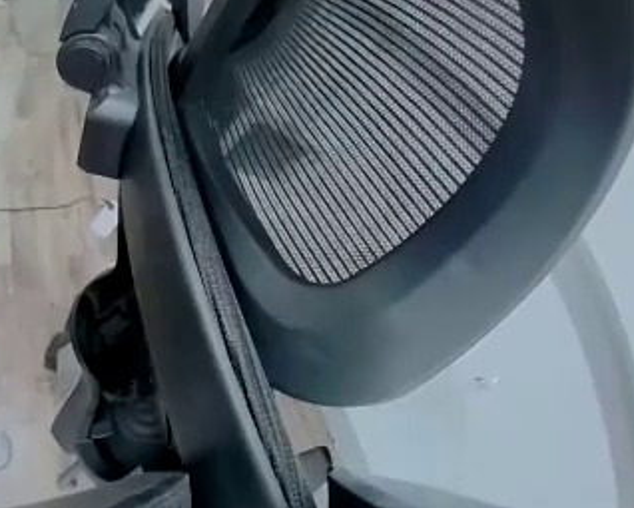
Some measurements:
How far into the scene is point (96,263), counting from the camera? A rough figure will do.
Around 102 centimeters.
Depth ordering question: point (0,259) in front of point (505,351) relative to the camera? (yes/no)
Yes.
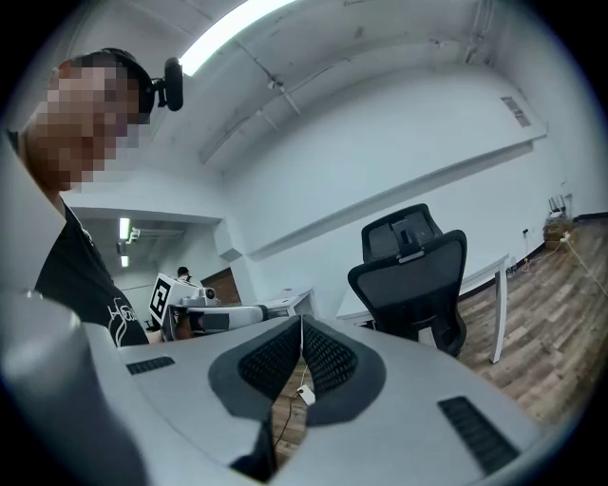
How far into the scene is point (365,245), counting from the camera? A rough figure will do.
Around 58 centimeters.
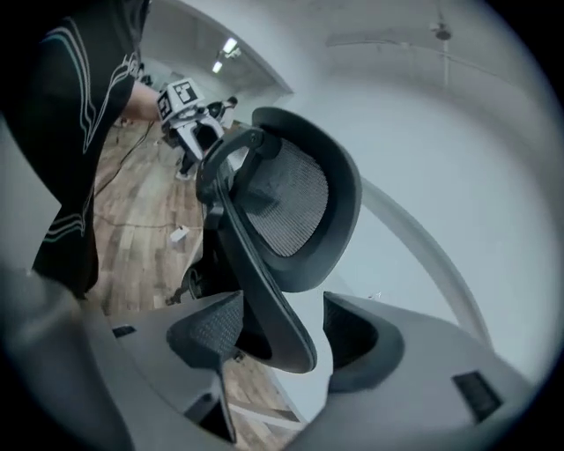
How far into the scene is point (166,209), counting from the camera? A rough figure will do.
Around 120 centimeters.
